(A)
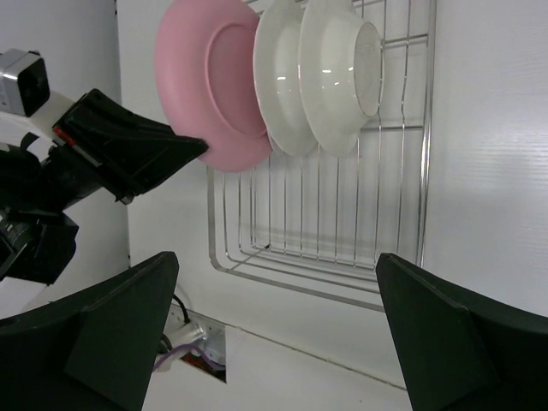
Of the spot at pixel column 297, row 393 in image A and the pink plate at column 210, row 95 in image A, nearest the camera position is the pink plate at column 210, row 95 in image A.
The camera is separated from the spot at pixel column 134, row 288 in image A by 11 centimetres.
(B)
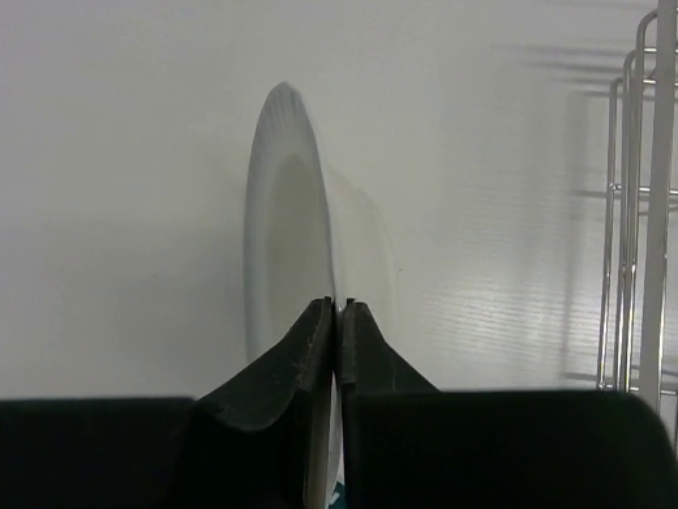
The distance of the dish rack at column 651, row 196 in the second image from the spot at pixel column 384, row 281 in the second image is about 16 centimetres.
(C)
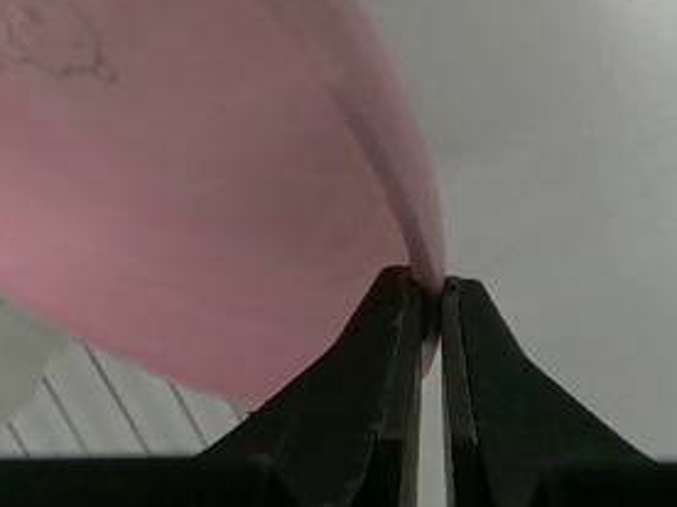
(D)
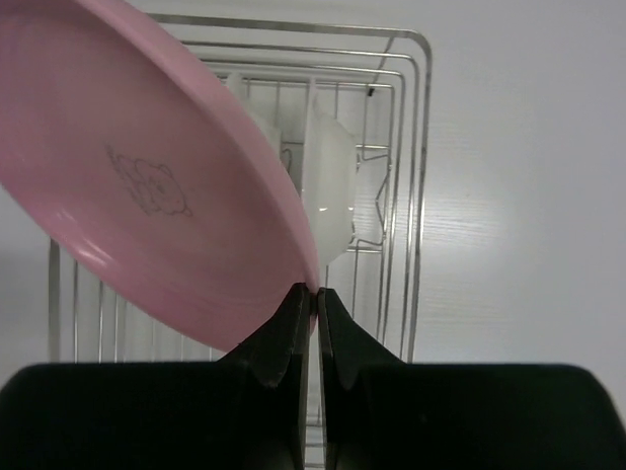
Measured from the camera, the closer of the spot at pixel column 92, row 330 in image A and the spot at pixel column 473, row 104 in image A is the spot at pixel column 92, row 330 in image A.
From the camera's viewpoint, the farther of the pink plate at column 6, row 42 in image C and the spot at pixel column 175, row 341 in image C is the spot at pixel column 175, row 341 in image C.
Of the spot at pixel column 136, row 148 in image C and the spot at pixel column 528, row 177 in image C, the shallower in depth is the spot at pixel column 136, row 148 in image C.
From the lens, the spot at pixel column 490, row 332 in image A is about 7 centimetres away.
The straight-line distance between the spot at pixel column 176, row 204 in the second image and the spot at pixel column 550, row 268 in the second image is 22 centimetres.
